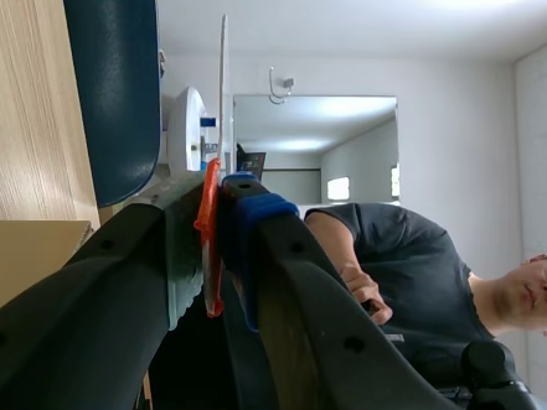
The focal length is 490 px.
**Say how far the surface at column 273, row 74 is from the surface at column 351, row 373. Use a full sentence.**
The distance of the surface at column 273, row 74 from the surface at column 351, row 373 is about 2.80 m.

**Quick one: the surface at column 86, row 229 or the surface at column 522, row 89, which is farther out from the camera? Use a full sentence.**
Of the surface at column 522, row 89 and the surface at column 86, row 229, the camera is farther from the surface at column 522, row 89.

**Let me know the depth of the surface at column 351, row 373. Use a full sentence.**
The distance from the camera to the surface at column 351, row 373 is 0.06 m.

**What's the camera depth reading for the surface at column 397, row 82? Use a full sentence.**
From where the picture was taken, the surface at column 397, row 82 is about 2.78 m away.

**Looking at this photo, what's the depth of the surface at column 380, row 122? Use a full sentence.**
The z-distance from the camera to the surface at column 380, row 122 is 3.04 m.

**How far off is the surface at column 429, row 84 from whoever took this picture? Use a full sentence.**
From the lens, the surface at column 429, row 84 is about 2.79 m away.

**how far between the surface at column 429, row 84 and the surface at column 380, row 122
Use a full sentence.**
The distance separating the surface at column 429, row 84 and the surface at column 380, row 122 is roughly 0.39 m.

